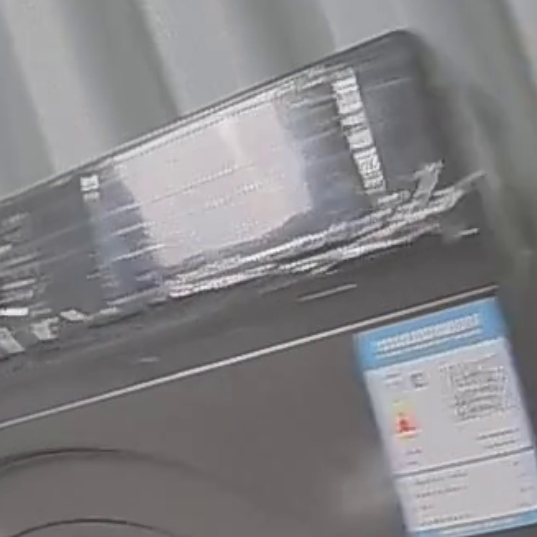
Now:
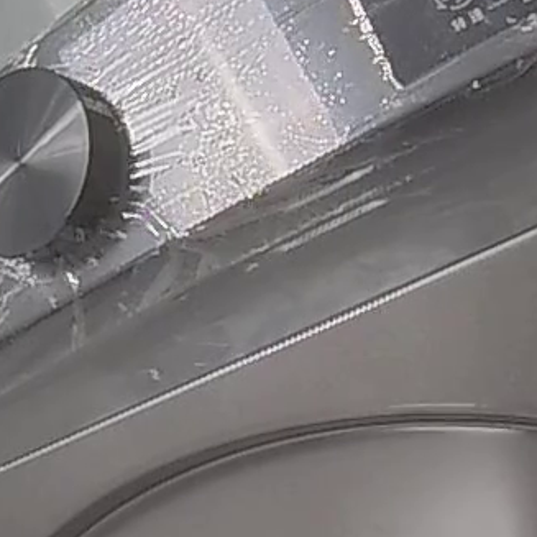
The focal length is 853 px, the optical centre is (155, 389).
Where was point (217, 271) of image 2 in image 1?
[41, 365]
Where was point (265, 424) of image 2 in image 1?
[58, 443]
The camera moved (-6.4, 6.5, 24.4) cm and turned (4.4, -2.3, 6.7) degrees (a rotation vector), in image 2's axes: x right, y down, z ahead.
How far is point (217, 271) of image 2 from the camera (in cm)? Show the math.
Same point in image 1: (41, 365)
Lens distortion: small
Corrected for the turn = (41, 365) rotated by (-4.4, 2.3, -6.7) degrees = (77, 442)
Shift in y = 442 − 271 = 171 px
Pixels from centre = 442 − 389 = 53 px
Depth = (focal length × move down − pixels from centre × move ahead) ÷ shift = (853 × 6.5 − 53 × 24.4) ÷ 171 = (5544.5 − 1293.2) ÷ 171 = 4251.3 ÷ 171 = 24.9 cm
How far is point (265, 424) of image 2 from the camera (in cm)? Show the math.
Same point in image 1: (58, 443)
Lens distortion: small
Corrected for the turn = (58, 443) rotated by (-4.4, 2.3, -6.7) degrees = (103, 518)
Shift in x = 103 − 265 = -162 px
Pixels from centre = 103 − 155 = -52 px
Depth = (focal length × move right − pixels from centre × move ahead) ÷ shift = (853 × (-6.4) − (-52) × 24.4) ÷ (-162) = (-5459.2 − (-1268.8)) ÷ (-162) = -4190.4 ÷ (-162) = 25.9 cm
